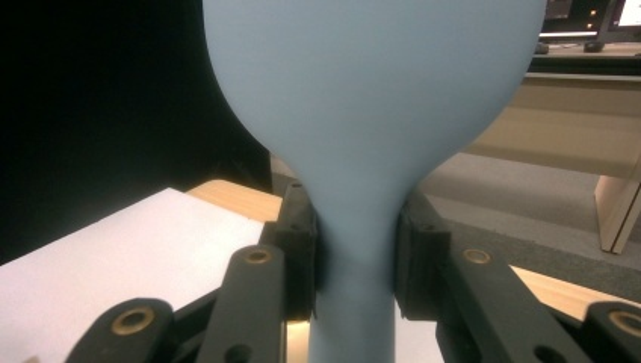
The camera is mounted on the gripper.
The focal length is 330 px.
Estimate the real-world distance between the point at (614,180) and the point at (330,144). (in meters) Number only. 1.967
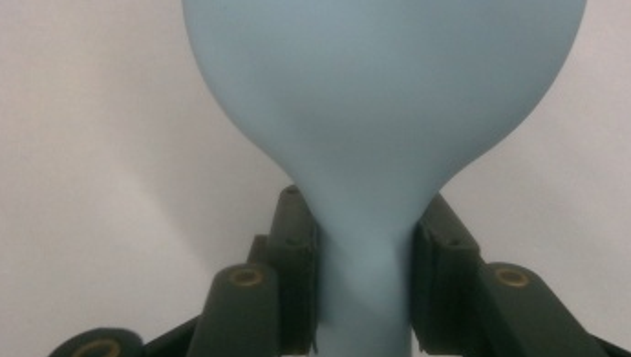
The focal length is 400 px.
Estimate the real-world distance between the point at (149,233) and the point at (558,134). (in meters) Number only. 0.198
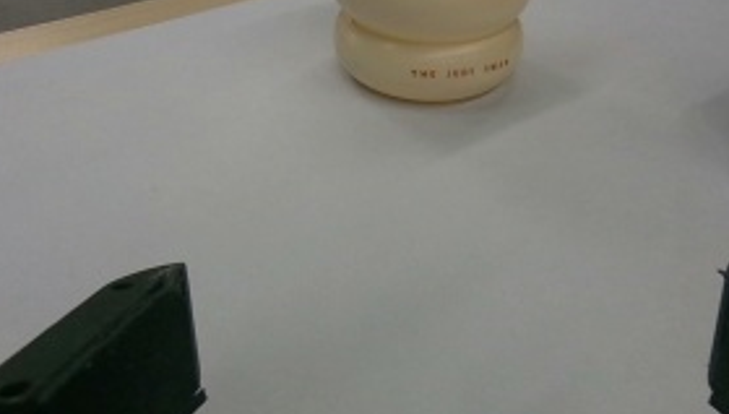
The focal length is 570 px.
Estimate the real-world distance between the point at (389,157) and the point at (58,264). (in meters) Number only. 0.146
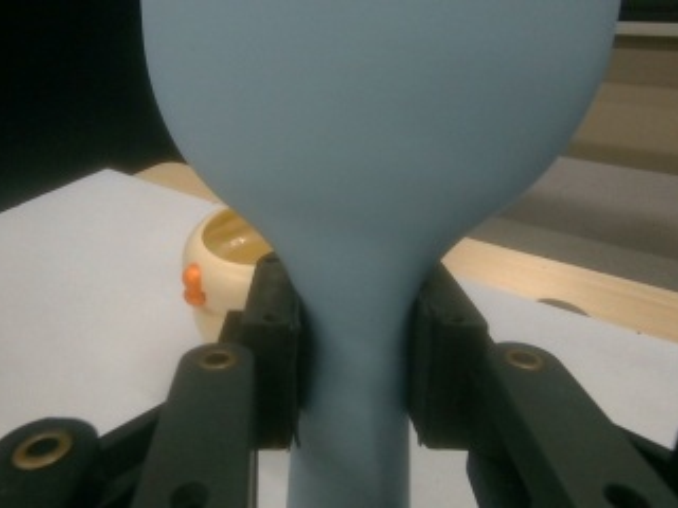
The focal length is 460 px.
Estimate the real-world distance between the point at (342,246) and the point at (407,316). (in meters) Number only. 0.019
